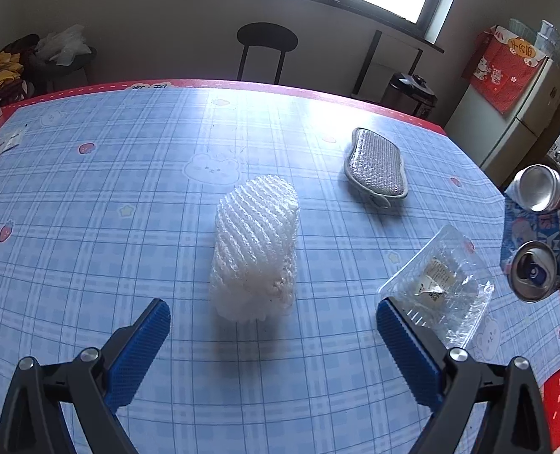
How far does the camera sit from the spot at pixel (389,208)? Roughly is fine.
About 31 cm from the camera.
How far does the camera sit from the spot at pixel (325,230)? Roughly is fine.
About 27 cm from the camera.
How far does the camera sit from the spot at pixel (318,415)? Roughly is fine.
About 16 cm from the camera.
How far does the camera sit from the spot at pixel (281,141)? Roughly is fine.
About 35 cm from the camera.
